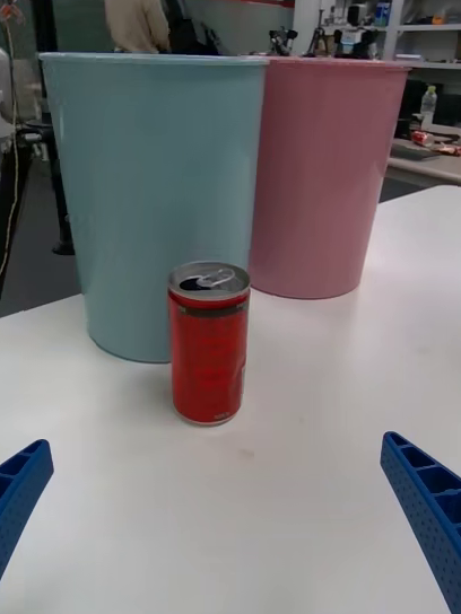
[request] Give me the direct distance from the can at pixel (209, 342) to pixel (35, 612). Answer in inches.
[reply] approx. 6.3 in
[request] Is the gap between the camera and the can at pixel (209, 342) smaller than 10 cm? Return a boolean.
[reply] false
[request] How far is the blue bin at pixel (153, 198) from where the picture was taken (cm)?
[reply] approx. 29.7 cm
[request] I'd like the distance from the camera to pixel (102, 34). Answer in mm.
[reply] approx. 6370 mm
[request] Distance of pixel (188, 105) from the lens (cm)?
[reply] approx. 27.3 cm
